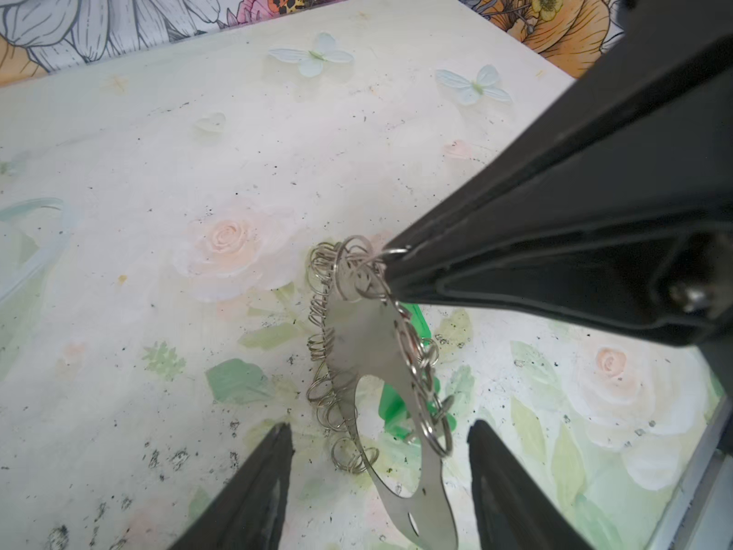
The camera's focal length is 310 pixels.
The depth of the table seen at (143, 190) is 32.1 centimeters.
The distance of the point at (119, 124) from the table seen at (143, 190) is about 10.6 centimeters.
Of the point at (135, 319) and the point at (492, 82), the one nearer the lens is the point at (135, 319).
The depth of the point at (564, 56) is 53.6 centimeters.
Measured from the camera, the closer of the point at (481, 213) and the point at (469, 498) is the point at (481, 213).
